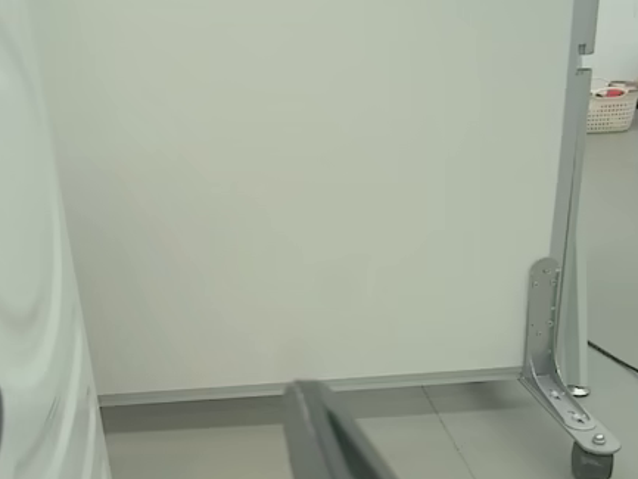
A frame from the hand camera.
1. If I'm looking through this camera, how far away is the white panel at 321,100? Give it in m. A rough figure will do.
Depth: 0.85 meters.
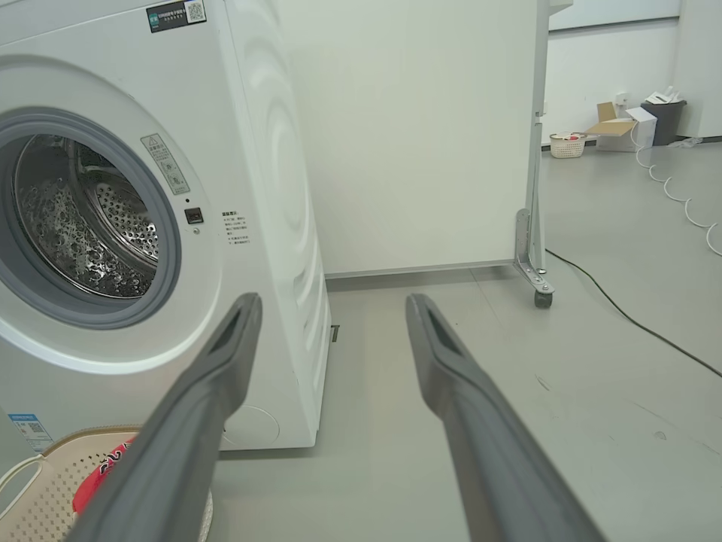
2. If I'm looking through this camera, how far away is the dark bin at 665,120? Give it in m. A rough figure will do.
Depth: 2.76 meters.
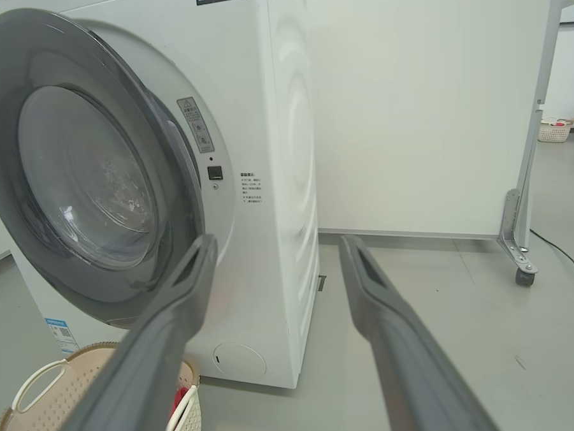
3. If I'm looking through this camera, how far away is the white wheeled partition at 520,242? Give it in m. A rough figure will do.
Depth: 0.97 meters.
